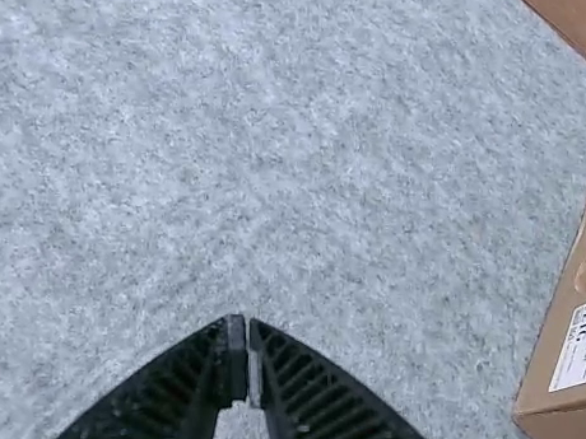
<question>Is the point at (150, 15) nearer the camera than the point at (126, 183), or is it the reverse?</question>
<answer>The nearer to the camera, of the point at (150, 15) and the point at (126, 183), is the point at (126, 183).</answer>
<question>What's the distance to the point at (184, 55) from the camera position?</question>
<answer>In this image, the depth of the point at (184, 55) is roughly 11.2 in.</answer>
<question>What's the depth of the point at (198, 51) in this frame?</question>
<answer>The point at (198, 51) has a depth from the camera of 11.4 in.</answer>
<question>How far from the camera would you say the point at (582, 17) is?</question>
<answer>The point at (582, 17) appears at a camera distance of 45.0 in.</answer>
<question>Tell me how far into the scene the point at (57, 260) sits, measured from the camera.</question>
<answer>The point at (57, 260) has a depth from the camera of 8.7 in.</answer>
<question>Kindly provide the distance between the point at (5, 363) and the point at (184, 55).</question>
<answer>A straight line from the point at (5, 363) to the point at (184, 55) would be 6.5 in long.</answer>
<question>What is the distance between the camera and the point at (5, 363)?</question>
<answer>Measured from the camera, the point at (5, 363) is 7.8 in away.</answer>
